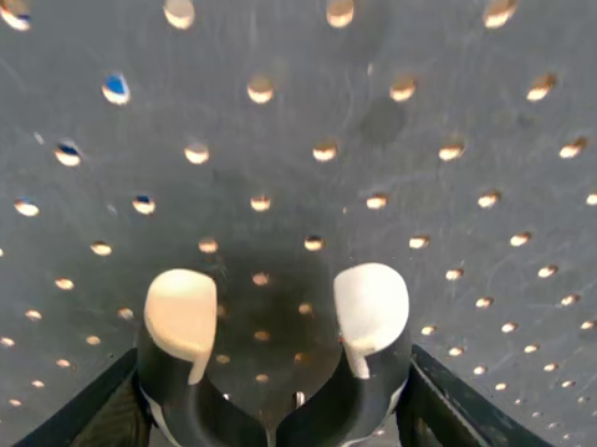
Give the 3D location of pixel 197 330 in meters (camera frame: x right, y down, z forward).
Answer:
(-0.019, 0.020, 0.075)

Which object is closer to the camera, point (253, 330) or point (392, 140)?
point (392, 140)

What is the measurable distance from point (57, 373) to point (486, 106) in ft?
0.49

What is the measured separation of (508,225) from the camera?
105 millimetres

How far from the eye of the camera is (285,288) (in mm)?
113

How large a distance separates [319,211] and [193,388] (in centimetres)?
4.7

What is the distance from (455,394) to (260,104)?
65 millimetres

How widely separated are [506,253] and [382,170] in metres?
0.05

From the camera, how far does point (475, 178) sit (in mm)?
94

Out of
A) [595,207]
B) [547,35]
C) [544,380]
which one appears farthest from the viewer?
[544,380]

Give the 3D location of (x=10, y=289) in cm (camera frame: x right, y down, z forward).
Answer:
(-7.9, 1.8, 10.3)

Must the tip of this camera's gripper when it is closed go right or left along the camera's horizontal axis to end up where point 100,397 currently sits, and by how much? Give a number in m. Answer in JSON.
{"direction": "left", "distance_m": 0.027}

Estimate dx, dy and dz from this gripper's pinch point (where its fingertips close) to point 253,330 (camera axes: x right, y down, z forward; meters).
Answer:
(-0.006, -0.003, 0.028)

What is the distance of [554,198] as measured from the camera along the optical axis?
0.328 ft

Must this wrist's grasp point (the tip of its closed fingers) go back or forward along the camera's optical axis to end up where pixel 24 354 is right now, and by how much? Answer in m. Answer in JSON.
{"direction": "forward", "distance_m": 0.027}

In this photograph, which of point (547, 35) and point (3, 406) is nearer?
point (547, 35)

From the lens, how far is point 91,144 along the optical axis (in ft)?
0.26

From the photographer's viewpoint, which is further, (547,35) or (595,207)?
(595,207)

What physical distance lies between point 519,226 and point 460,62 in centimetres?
4.8

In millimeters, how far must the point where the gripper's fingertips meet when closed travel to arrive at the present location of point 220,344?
36

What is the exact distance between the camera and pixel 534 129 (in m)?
0.09

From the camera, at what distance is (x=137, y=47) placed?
6.9cm

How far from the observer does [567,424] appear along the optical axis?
19.0 cm

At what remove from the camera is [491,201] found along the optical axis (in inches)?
3.92

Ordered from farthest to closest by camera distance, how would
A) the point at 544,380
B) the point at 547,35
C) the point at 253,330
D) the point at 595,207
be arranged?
the point at 544,380
the point at 253,330
the point at 595,207
the point at 547,35

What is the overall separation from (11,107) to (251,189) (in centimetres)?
5.0

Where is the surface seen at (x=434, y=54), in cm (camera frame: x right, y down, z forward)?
(2.5, -3.1, 7.6)
